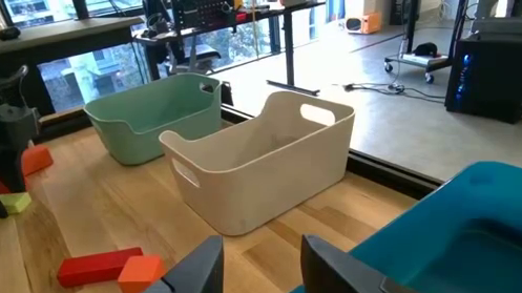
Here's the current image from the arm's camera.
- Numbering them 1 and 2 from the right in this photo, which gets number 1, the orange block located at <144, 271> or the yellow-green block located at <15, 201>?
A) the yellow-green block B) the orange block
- B) the orange block
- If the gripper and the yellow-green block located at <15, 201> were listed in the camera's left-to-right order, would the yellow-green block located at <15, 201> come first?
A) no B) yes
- B) yes
